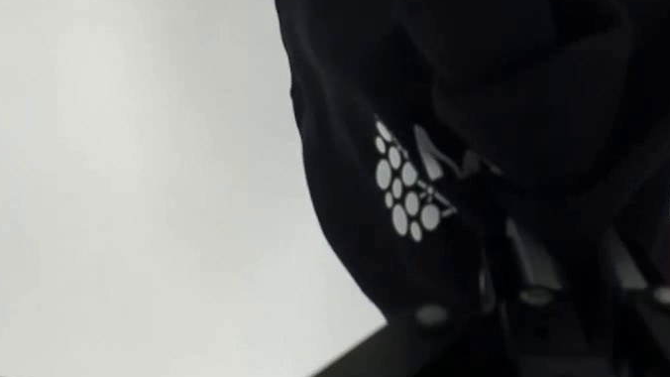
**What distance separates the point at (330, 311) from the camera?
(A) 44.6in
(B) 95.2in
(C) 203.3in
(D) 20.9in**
D

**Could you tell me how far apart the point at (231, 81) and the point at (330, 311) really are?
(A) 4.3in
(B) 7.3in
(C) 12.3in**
B

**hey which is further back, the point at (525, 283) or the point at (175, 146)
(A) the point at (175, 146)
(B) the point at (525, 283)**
A

